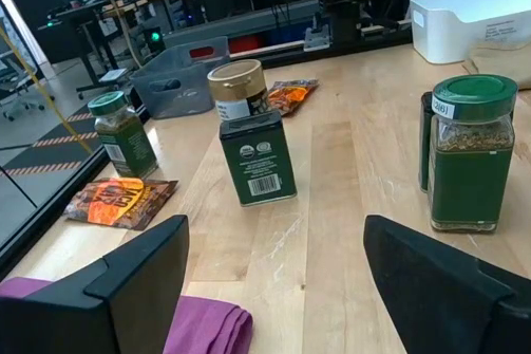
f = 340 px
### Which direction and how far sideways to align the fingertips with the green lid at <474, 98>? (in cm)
To line the gripper up with the green lid at <474, 98>, it needs to move 12.7 cm to the right.

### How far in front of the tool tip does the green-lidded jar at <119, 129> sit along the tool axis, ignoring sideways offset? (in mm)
The gripper's remaining advance to be level with the green-lidded jar at <119, 129> is 303 mm.

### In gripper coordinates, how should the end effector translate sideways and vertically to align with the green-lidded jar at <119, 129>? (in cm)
Aligning the claw with the green-lidded jar at <119, 129> in the gripper frame takes 15.8 cm to the left and 3.2 cm down.

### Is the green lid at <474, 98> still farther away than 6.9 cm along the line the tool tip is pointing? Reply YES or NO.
YES

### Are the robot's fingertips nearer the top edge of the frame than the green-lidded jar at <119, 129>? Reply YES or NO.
NO.

